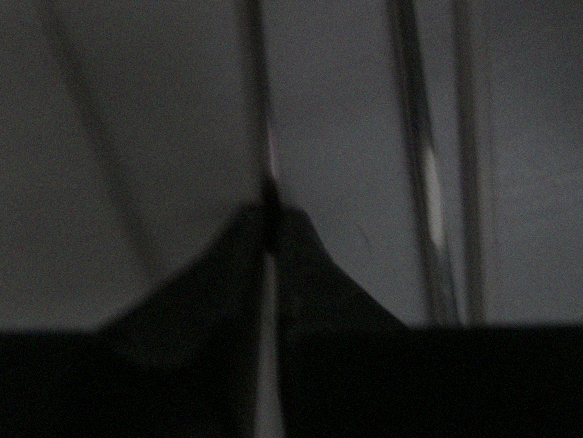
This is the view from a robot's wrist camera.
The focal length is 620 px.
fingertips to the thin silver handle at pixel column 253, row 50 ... 4.1 cm
